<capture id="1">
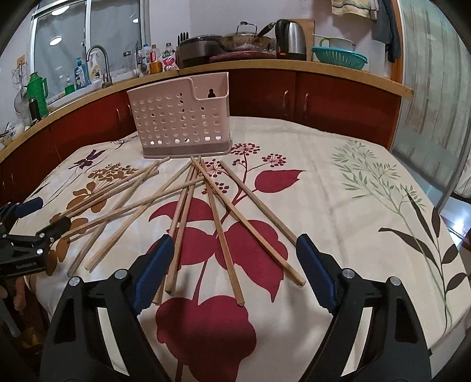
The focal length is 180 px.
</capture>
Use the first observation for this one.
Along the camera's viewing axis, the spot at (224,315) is 12.0 centimetres out.
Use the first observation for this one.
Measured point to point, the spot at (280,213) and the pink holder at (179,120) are 22.1 centimetres apart.
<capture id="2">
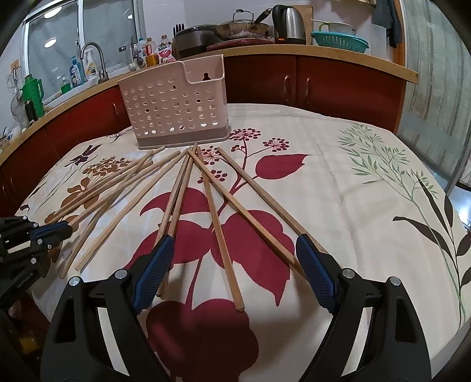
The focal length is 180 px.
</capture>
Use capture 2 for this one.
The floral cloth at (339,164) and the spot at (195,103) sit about 23.1 centimetres from each other.
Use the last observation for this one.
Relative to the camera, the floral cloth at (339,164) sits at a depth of 22.3 centimetres.
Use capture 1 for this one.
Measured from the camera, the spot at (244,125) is 47.5 centimetres away.
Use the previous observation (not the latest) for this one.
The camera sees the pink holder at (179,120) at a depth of 28.5 centimetres.
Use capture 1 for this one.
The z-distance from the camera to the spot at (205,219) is 20.3 centimetres.
